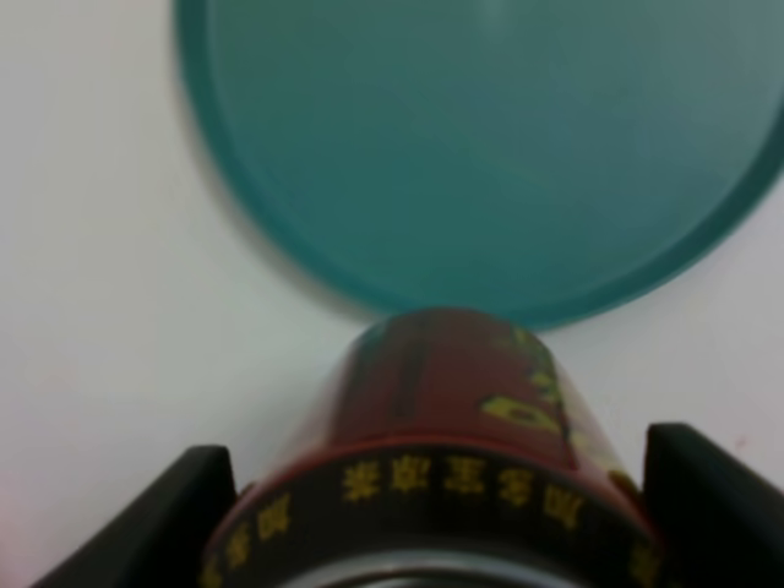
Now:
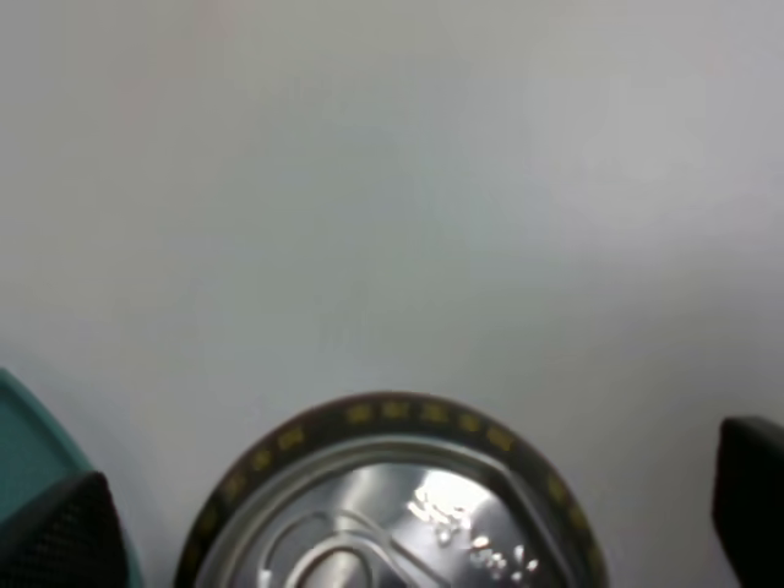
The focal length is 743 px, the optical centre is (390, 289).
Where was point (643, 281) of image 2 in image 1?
out of view
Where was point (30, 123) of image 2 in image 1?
out of view
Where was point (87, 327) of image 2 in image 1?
out of view
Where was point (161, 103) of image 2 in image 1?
out of view
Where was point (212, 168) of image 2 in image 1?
out of view
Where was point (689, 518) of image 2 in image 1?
out of view
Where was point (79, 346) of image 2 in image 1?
out of view
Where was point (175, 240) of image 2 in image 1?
out of view
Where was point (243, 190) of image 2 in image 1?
out of view
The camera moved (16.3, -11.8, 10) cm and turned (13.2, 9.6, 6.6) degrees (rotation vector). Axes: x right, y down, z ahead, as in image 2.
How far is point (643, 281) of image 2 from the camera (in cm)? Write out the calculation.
Same point in image 1: out of view, so can't triangulate
Depth ≈ 19.5 cm
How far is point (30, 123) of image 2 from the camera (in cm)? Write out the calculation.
Same point in image 1: out of view, so can't triangulate
Depth ≈ 20.1 cm
